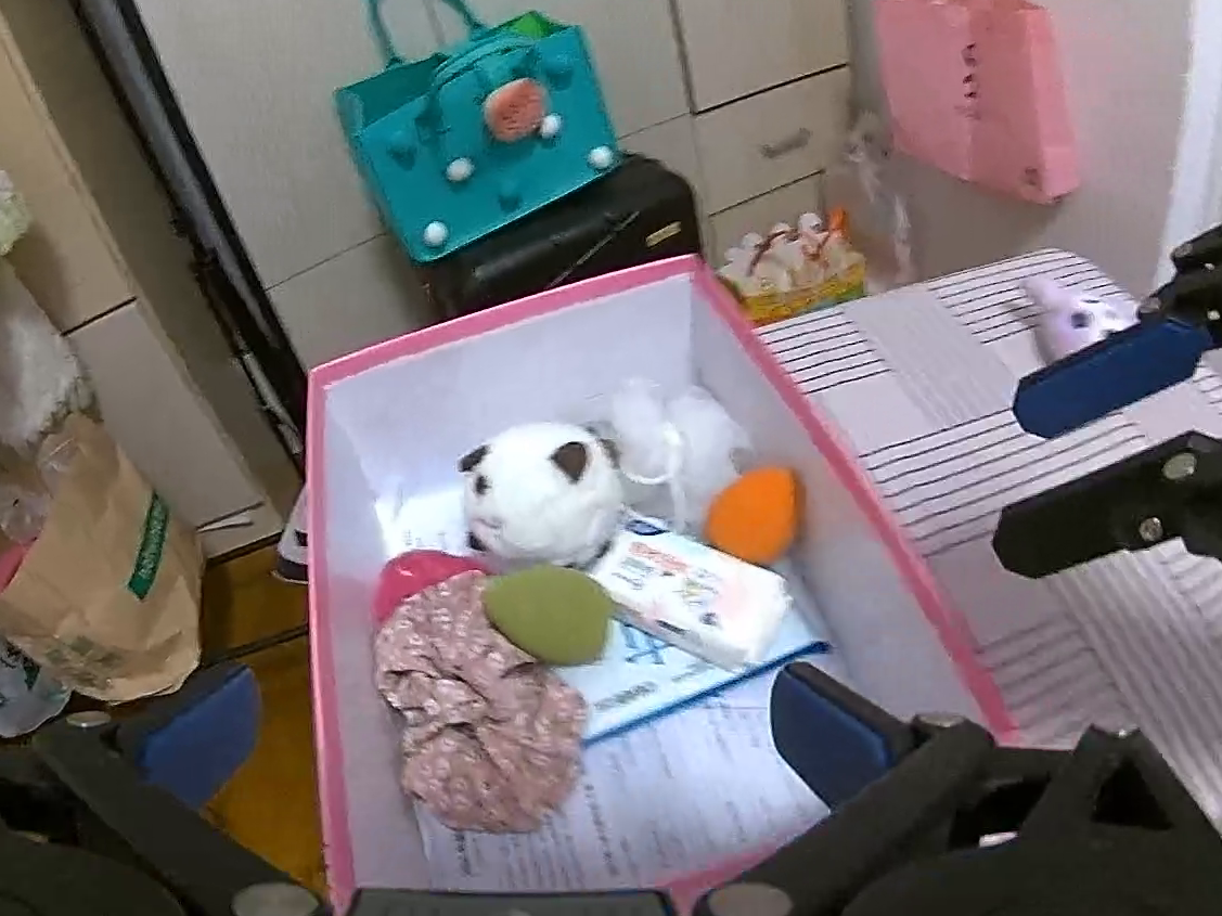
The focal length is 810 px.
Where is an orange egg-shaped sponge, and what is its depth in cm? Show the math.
Location: (755, 516)
Edge pixels: (741, 558), (770, 465)
Span in the image = √((770 − 741)² + (558 − 465)²) = 97 px
Real span ≈ 4.3 cm
Depth = focal length × real span ÷ span in the image = 810 × 4.3 ÷ 97 = 35.9 cm
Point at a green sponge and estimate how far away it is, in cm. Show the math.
Location: (549, 616)
Edge pixels: (482, 602), (612, 628)
Span in the image = √((612 − 482)² + (628 − 602)²) = 133 px
Real span ≈ 5.5 cm
Depth = focal length × real span ÷ span in the image = 810 × 5.5 ÷ 133 = 33.5 cm
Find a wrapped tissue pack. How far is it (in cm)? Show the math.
Location: (690, 594)
Edge pixels: (602, 555), (776, 633)
Span in the image = √((776 − 602)² + (633 − 555)²) = 191 px
Real span ≈ 8.4 cm
Depth = focal length × real span ÷ span in the image = 810 × 8.4 ÷ 191 = 35.6 cm
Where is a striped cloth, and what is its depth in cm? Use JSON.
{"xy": [912, 377], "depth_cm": 44.9}
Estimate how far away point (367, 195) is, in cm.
102.8
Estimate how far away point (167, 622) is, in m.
1.047
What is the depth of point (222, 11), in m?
0.805
